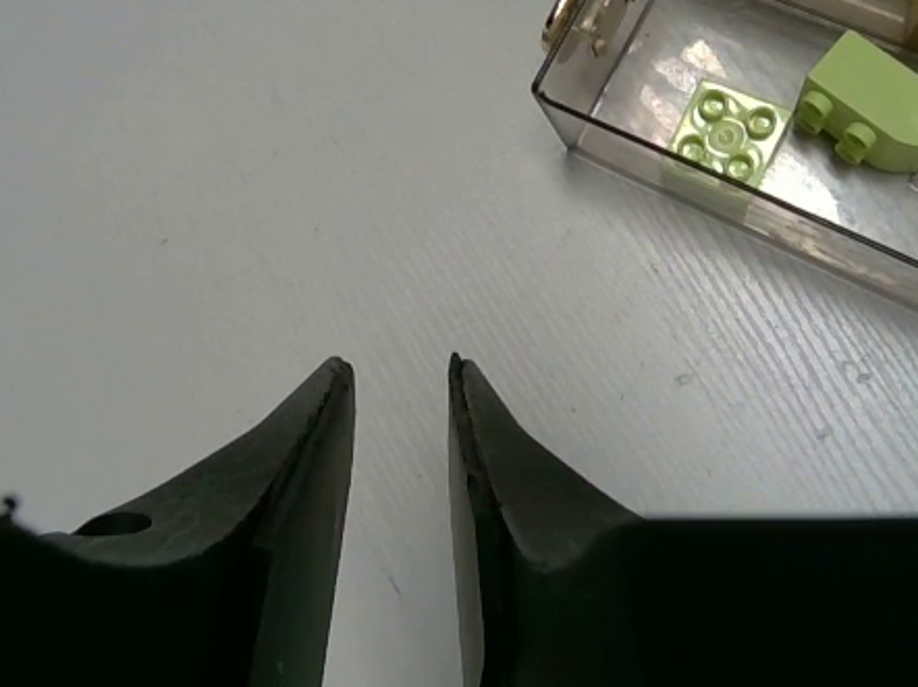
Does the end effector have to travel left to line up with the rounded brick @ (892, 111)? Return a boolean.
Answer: False
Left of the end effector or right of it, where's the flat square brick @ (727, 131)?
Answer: Right.
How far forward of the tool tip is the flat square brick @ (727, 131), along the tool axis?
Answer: ~12.7 cm.
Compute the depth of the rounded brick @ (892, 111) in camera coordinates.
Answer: ~23.9 cm.
